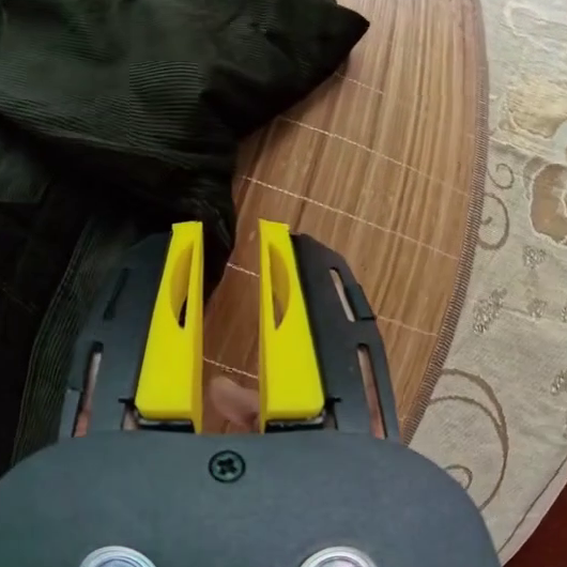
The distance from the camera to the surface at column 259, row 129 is 8 inches.
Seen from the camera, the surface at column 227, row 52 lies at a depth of 6 inches.
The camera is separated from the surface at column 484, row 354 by 9 inches.
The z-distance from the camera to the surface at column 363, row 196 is 9 inches.
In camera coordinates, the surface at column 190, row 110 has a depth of 6 inches.
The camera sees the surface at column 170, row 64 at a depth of 6 inches.
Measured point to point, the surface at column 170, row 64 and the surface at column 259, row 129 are 3 inches apart.
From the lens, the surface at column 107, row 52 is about 6 inches away.
